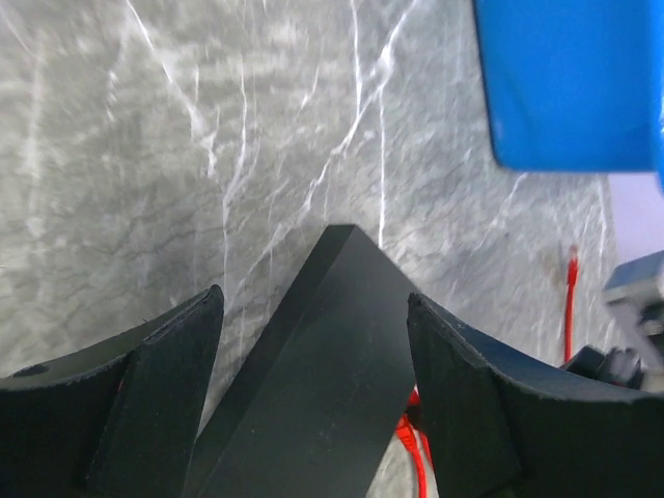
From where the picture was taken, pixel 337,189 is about 0.241 metres away.
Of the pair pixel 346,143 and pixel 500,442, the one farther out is pixel 346,143.
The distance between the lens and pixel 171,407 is 0.103 metres.
